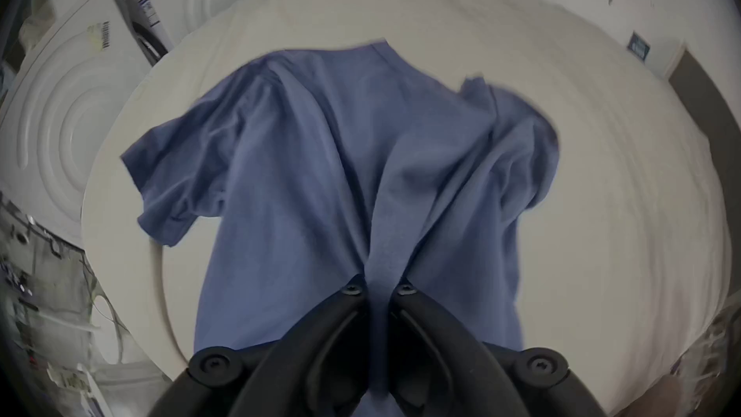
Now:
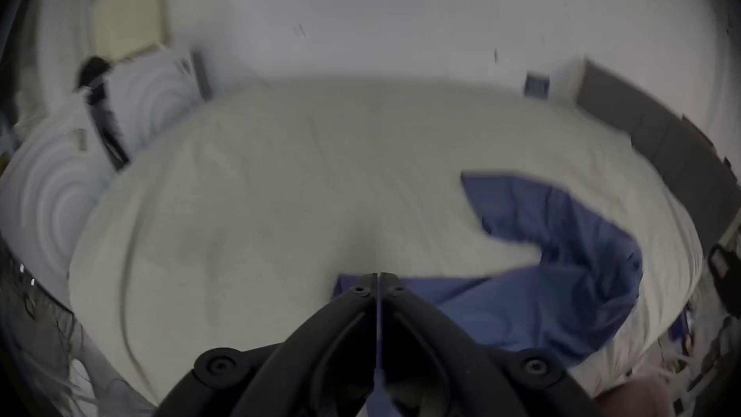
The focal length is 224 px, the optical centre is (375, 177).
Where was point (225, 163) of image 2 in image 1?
[347, 20]
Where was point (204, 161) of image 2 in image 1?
[304, 20]
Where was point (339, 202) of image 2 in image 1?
[560, 101]
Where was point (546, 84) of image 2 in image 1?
[646, 51]
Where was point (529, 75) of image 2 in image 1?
[635, 34]
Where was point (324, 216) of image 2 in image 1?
[552, 115]
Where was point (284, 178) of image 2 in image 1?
[469, 49]
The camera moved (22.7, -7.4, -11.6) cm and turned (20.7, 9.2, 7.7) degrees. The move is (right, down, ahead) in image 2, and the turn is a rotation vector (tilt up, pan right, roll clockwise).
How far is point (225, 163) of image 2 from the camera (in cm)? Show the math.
Same point in image 1: (347, 20)
Lens distortion: too large to triangulate
Depth by eye ~ 42.7 cm
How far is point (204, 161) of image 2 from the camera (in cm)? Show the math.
Same point in image 1: (304, 20)
Lens distortion: too large to triangulate
Depth by eye ~ 43.0 cm
